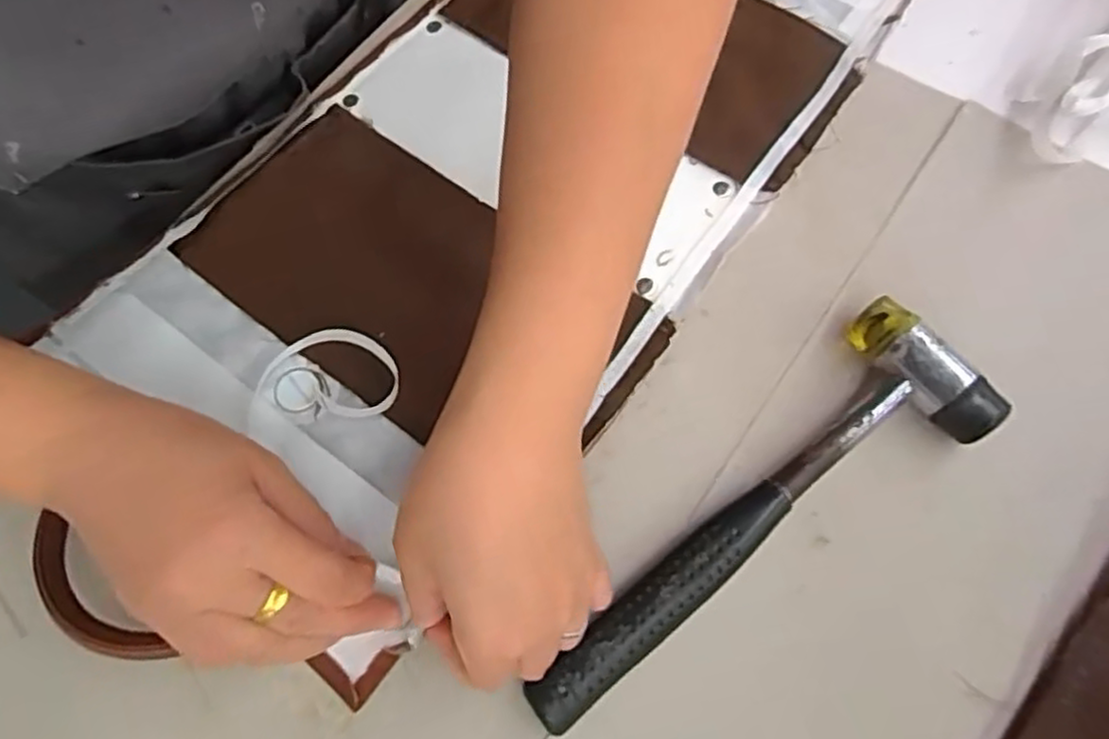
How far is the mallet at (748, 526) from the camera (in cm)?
29.8
